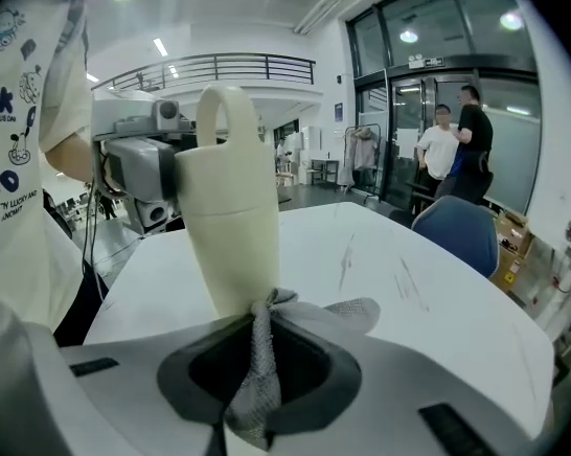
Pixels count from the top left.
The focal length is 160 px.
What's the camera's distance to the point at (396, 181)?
Measured from the camera, the point at (396, 181) is 293 centimeters away.
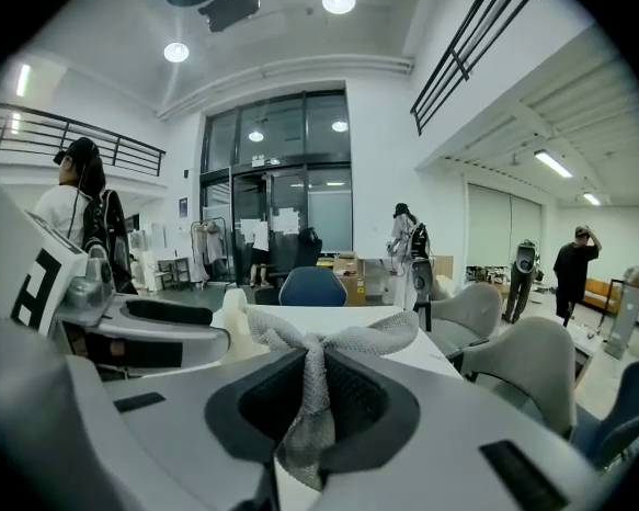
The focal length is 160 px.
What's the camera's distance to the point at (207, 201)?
Measured from the camera, the point at (207, 201) is 357 centimeters away.
